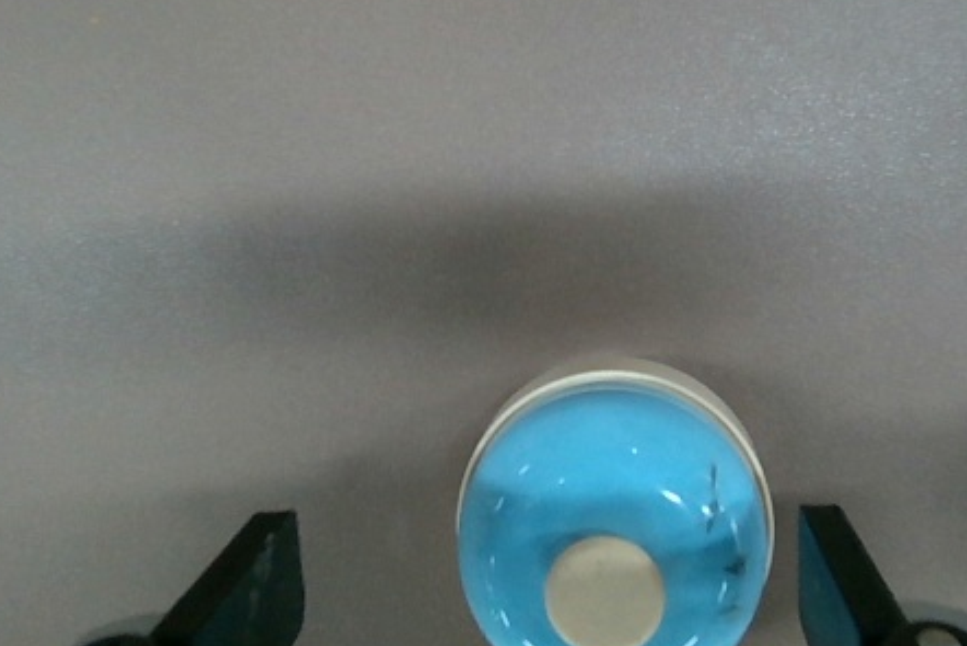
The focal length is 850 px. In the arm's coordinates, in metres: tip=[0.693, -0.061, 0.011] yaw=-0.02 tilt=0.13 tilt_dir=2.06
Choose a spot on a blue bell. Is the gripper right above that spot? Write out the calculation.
Blue bell: pixel (618, 544)
Where the gripper would land: (548, 524)
Offset right in the image ≈ 0.015 m
Offset up in the image ≈ 0.006 m (as if seen from straight overhead; perspective puts the point's pixel below the landing spot)
Image right, in the arm's axes = (cos(yaw), sin(yaw)) = (cos(-0.02), sin(-0.02)) = (1.000, -0.020)
Image up, in the arm's axes = (-sin(yaw), cos(yaw)) = (0.020, 1.000)
Move = offset right × image right + offset up × image up = 0.015 × (1.000, -0.020) + 0.006 × (0.020, 1.000) = (0.015, 0.006) m
New position = tip + move = (0.693, -0.061) + (0.015, 0.006) = (0.708, -0.055) m
Distance to move = √(0.015² + 0.006²) = 0.016 m
Lined up (within 0.02 m)? 0.016 < 0.02, so yes
